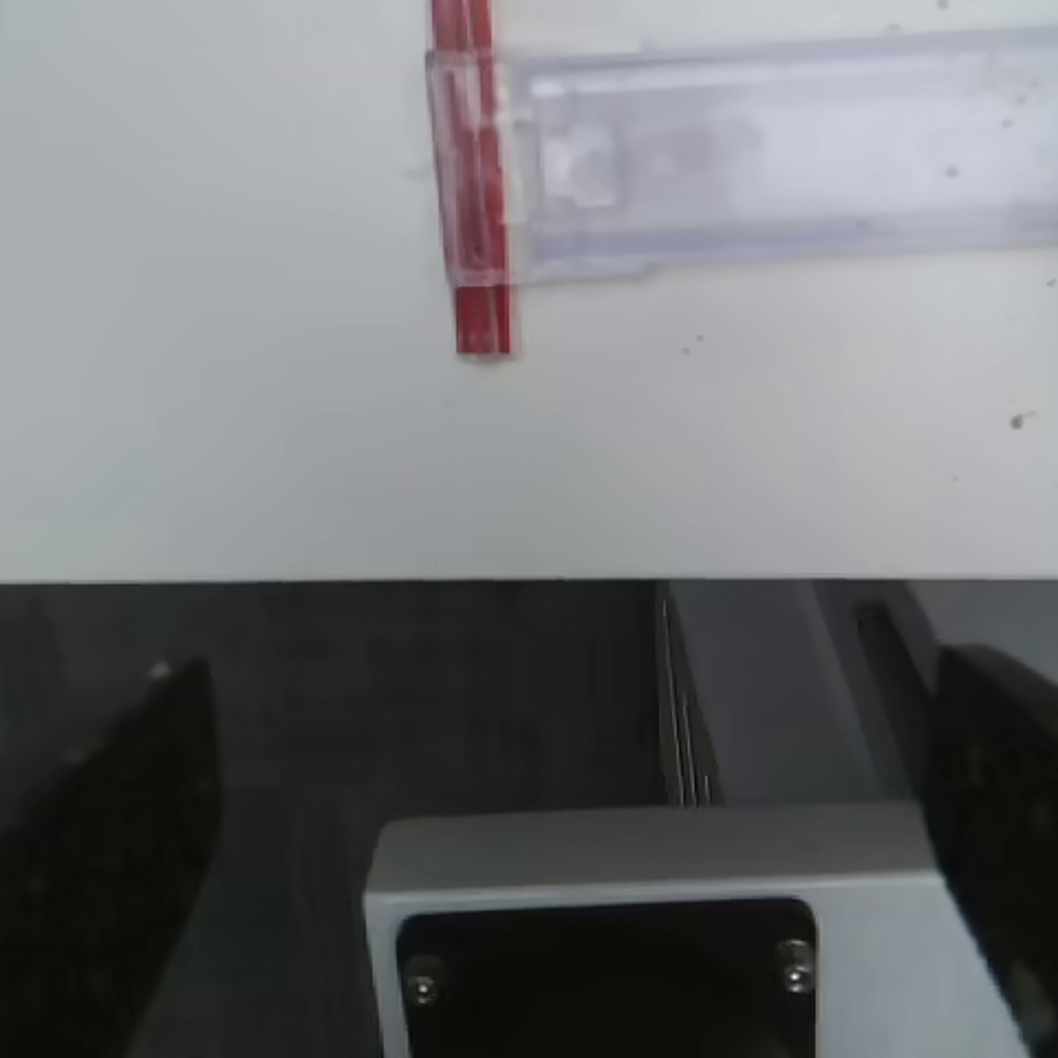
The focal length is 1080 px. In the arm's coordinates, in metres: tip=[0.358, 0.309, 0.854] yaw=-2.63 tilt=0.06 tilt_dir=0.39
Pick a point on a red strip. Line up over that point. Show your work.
Red strip: pixel (472, 331)
Where the gripper would land: (596, 448)
Error right in the picture ≈ -0.023 m
Error up in the picture ≈ 0.024 m
Picture right, in the arm's axes = (cos(yaw), sin(yaw)) = (cos(-2.63), sin(-2.63)) = (-0.872, -0.490)
Picture up, in the arm's axes = (-sin(yaw), cos(yaw)) = (0.490, -0.872)
Move = error right × picture right + error up × picture up = -0.023 × (-0.872, -0.490) + 0.024 × (0.490, -0.872) = (0.032, -0.010) m
Goal = tip + move = (0.358, 0.309) + (0.032, -0.010) = (0.390, 0.299) m
Length of the move = √(0.032² + (-0.010)²) = 0.034 m
Already lined up (within 0.02 m)? 0.034 ≥ 0.02, so no
